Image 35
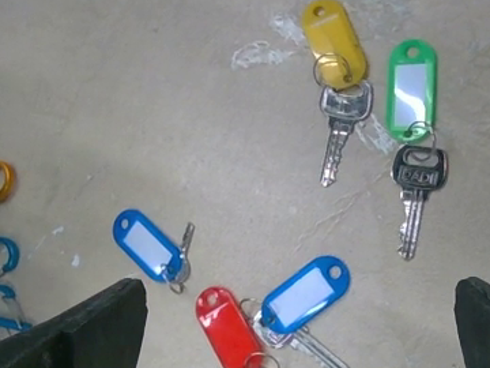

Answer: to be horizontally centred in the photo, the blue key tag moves left.
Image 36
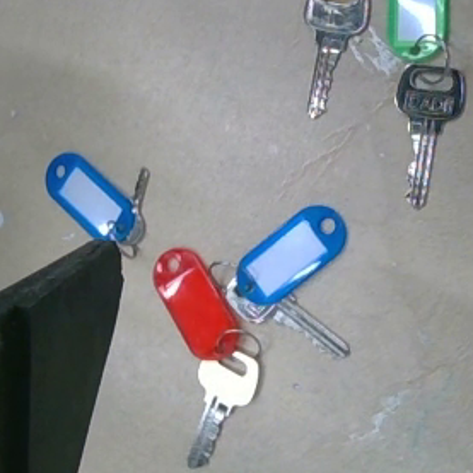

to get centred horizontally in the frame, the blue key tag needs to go left.
